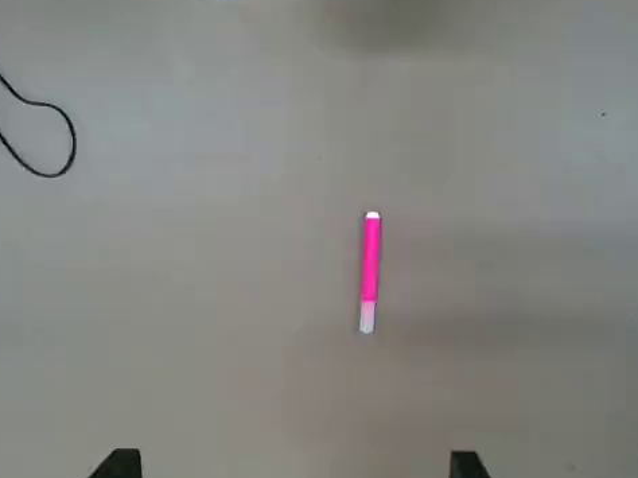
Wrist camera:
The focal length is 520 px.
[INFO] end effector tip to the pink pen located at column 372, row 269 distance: 42.9cm
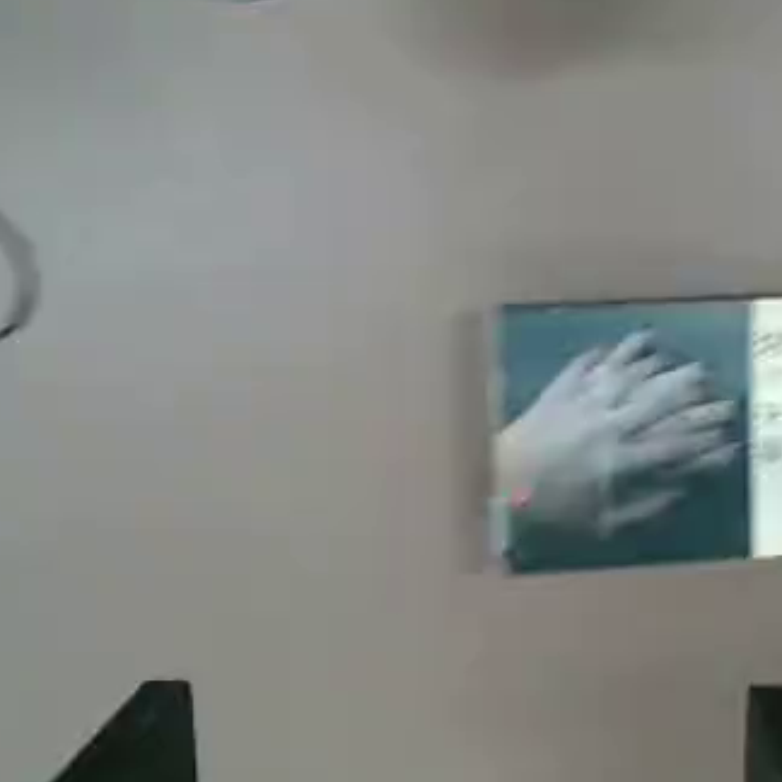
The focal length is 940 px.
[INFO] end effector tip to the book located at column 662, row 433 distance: 43.2cm
